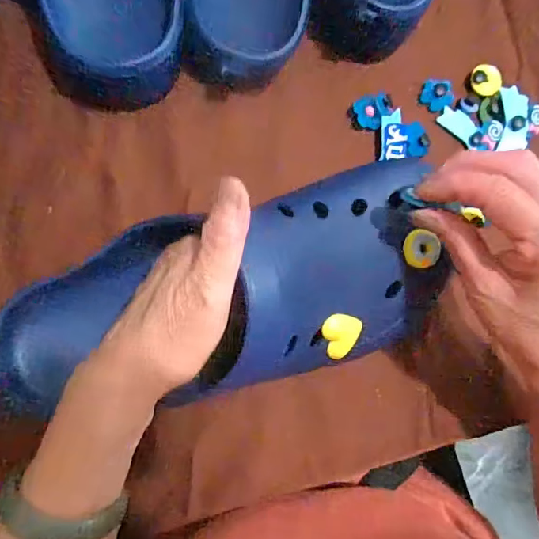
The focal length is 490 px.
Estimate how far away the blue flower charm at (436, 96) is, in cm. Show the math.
Opposite edges: (418, 96), (454, 96)
True span ≈ 2.8 cm
Span in pixels = 454 − 418 = 36 px
Distance from the camera = focal length × true span / span in pixels = 490 × 2.8 / 36 = 38.1 cm
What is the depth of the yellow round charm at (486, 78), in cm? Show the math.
Opposite edges: (486, 64), (486, 97)
True span ≈ 2.6 cm
Span in pixels = 97 − 64 = 33 px
Distance from the camera = focal length × true span / span in pixels = 490 × 2.6 / 33 = 38.6 cm
